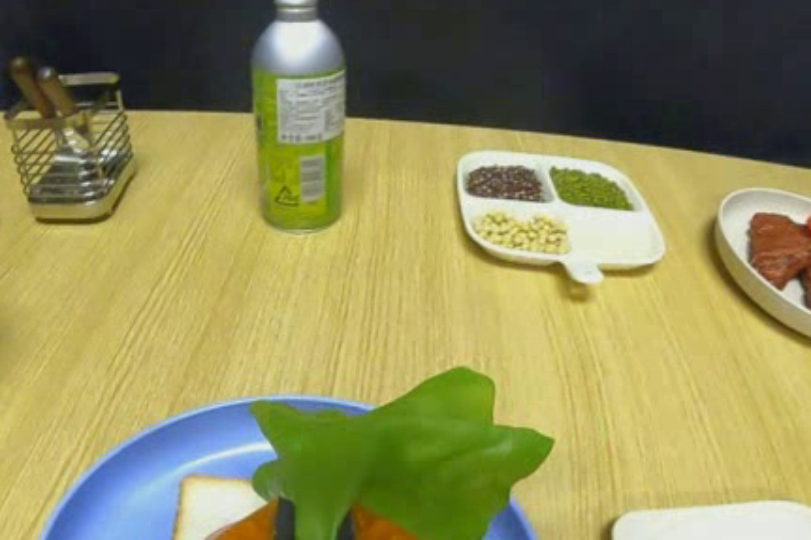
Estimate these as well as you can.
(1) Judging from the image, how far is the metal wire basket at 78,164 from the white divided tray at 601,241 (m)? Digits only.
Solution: 0.402
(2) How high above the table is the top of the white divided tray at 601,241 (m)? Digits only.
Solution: 0.023
